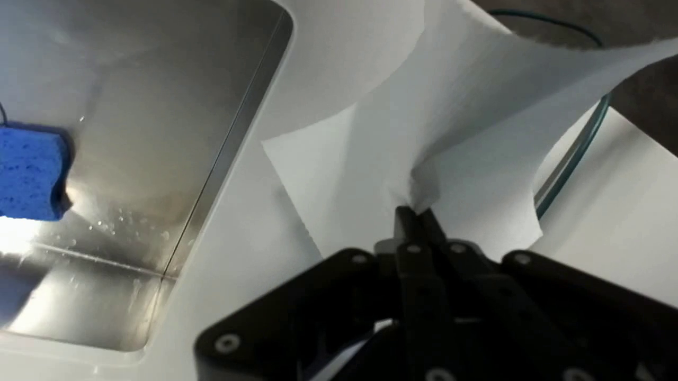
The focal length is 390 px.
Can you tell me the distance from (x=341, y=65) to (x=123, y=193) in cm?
35.6

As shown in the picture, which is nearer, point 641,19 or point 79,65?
point 79,65

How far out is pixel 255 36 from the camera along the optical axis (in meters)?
0.46

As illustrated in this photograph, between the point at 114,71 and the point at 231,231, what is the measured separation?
9.57 inches

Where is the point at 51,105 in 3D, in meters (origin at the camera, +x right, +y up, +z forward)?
(-0.336, 0.100, 0.451)

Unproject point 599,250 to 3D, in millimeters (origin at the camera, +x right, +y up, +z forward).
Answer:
(342, -78, 515)

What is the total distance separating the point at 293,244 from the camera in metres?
0.41

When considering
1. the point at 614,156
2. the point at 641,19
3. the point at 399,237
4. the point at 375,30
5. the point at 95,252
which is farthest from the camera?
the point at 641,19

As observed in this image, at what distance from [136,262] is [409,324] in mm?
564

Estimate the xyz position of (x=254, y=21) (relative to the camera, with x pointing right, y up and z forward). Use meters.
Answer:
(-0.102, 0.200, 0.456)

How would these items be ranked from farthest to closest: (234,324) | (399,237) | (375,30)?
(375,30) > (399,237) > (234,324)

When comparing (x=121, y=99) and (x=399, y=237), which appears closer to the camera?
(x=399, y=237)

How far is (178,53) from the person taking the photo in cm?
45.4

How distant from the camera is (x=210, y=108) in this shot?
1.602 feet

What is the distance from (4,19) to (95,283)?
341mm

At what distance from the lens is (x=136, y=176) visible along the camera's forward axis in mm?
507

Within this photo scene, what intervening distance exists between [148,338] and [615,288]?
46.3 cm

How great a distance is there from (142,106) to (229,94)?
104 millimetres

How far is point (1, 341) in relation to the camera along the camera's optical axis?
39.4 cm

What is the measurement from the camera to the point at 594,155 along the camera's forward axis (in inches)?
17.36

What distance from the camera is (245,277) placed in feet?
1.36

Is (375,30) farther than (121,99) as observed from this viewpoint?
No

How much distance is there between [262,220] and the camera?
0.39m
